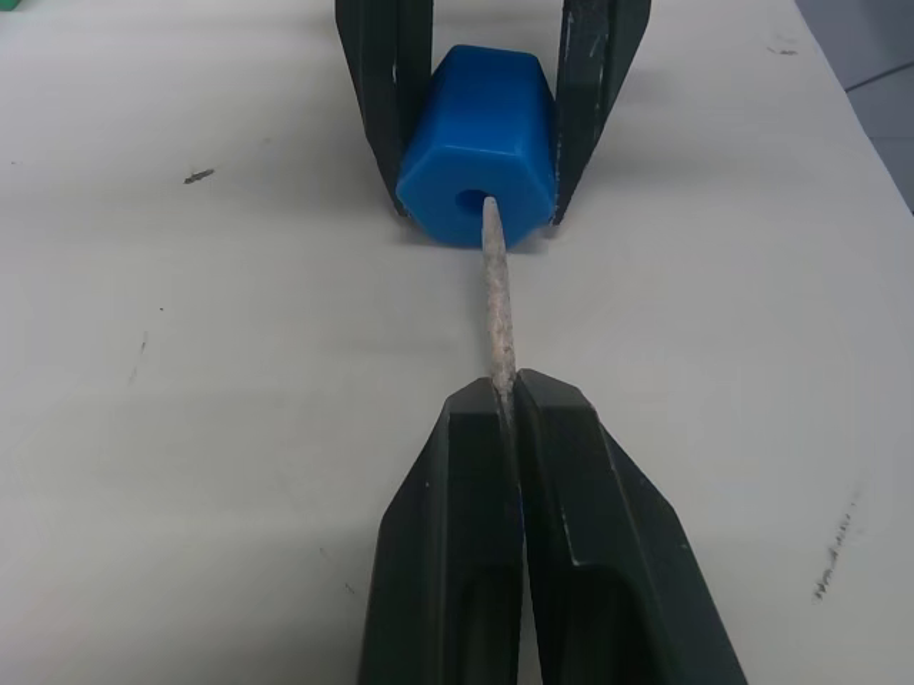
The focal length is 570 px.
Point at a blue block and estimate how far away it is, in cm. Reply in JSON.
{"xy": [480, 141], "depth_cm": 10.0}
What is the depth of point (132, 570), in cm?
9.7
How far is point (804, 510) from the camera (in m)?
0.098
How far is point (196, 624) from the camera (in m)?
0.092
